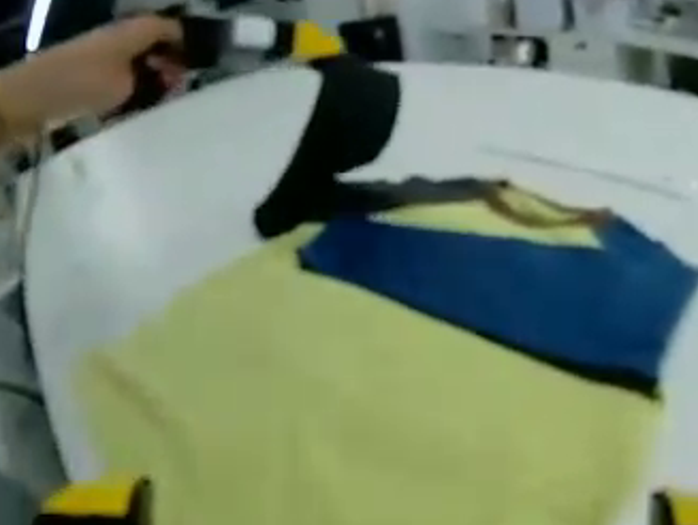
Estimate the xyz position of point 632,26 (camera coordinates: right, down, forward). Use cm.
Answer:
(161.0, -141.3, 196.8)

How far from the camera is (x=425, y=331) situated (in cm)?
29.3

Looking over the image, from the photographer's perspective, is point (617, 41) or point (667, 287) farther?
point (617, 41)

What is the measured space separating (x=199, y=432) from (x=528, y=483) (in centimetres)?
19.1

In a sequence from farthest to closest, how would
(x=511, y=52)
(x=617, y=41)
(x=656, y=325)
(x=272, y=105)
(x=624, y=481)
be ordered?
(x=511, y=52), (x=617, y=41), (x=272, y=105), (x=656, y=325), (x=624, y=481)

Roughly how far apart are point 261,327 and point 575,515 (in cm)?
24.6

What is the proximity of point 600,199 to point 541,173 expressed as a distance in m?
0.089

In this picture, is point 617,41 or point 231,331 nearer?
point 231,331

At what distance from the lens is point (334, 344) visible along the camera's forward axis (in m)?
0.298

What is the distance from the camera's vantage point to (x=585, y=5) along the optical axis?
6.149 ft

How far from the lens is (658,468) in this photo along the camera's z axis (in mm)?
167

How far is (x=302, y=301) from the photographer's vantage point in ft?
1.140

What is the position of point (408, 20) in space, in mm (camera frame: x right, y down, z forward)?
(347, -1540, 2531)

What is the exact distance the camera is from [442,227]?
1.308 ft

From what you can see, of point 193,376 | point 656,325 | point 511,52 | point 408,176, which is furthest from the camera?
point 511,52

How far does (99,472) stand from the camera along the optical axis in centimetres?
23.2

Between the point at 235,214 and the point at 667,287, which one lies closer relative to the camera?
the point at 667,287

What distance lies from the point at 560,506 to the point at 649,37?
2580mm

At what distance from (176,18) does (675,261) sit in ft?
1.389

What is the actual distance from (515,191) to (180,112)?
1.287 meters

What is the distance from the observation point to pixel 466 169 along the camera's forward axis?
515mm

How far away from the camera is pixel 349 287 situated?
0.353 meters

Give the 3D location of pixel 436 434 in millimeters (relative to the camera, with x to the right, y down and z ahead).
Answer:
(45, 91, 222)
